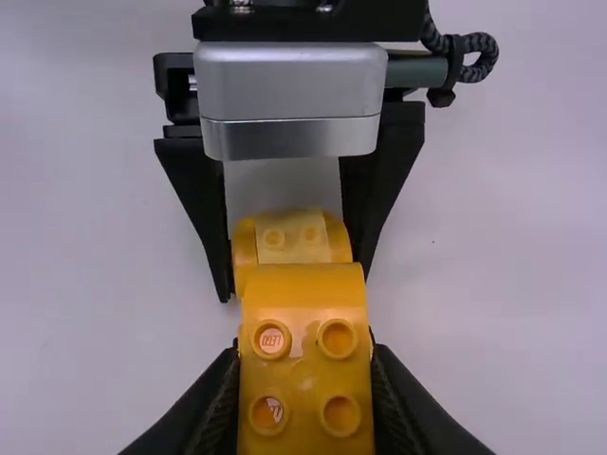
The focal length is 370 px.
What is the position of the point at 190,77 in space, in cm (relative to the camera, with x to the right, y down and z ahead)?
(-4.2, -5.6, 13.4)

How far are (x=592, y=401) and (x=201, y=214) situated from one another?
20.6 cm

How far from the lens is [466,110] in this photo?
265 mm

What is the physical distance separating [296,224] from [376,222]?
0.114 feet

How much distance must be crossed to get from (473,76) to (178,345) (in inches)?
6.74

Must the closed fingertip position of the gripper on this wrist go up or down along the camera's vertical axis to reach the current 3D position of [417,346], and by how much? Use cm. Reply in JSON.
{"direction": "down", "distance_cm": 2.3}

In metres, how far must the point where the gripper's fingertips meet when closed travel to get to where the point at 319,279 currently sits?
0.023

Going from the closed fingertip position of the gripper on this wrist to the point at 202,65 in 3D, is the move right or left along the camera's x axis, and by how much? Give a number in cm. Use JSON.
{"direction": "left", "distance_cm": 2.8}

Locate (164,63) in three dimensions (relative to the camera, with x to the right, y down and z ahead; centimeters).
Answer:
(-4.9, -5.9, 12.8)

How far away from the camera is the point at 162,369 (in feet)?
0.562

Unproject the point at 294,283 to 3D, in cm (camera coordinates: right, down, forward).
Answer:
(-0.3, 1.4, 9.8)

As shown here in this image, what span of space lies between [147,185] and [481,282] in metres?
0.197

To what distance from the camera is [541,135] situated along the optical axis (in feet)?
0.857

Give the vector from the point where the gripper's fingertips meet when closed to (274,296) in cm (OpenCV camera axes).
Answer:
(-0.8, -1.8, 0.0)

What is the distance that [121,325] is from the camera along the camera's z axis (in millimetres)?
178

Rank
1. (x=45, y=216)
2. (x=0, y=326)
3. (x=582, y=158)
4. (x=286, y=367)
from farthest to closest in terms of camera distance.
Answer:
(x=582, y=158) → (x=45, y=216) → (x=0, y=326) → (x=286, y=367)

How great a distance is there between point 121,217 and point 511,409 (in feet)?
0.728

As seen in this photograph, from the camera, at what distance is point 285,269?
0.104 m

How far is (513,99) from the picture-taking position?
27.5cm

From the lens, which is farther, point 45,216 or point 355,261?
point 45,216

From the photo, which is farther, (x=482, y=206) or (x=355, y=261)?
(x=482, y=206)

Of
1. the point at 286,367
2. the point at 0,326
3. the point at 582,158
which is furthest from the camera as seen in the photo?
the point at 582,158

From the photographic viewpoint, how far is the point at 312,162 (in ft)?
0.762

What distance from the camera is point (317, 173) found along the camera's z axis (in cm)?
22.8

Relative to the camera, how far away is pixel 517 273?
0.209 meters
